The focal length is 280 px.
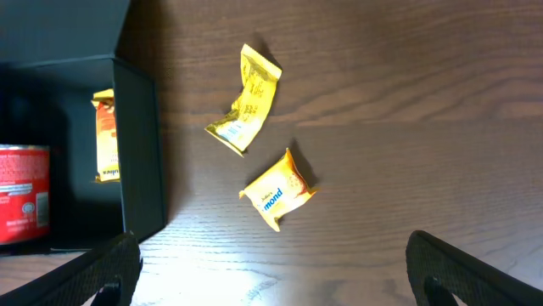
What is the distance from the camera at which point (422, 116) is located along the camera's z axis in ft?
1.030

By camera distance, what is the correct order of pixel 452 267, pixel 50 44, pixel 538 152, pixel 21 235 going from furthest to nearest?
pixel 538 152, pixel 21 235, pixel 50 44, pixel 452 267

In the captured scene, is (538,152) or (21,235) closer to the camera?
(21,235)

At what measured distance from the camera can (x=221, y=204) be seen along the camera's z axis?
328mm

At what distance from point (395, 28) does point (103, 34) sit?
30.9cm

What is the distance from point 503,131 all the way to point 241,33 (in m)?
0.321

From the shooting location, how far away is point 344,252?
1.046 feet

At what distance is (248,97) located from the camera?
0.948 feet

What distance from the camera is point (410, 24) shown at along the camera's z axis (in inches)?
12.38

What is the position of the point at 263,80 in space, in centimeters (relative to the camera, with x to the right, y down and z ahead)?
(-0.6, -7.8, 30.0)

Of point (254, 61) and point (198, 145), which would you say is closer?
point (254, 61)

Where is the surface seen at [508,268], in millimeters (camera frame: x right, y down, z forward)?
(271, 131, 308)

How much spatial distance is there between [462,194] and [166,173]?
0.346 m

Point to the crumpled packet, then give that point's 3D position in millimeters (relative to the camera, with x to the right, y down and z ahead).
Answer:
[246,100], at (-23, -53, 289)

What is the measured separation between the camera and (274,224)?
0.308m

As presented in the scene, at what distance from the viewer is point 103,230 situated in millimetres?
334

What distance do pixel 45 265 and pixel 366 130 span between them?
427 millimetres

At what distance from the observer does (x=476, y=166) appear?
31.0 centimetres
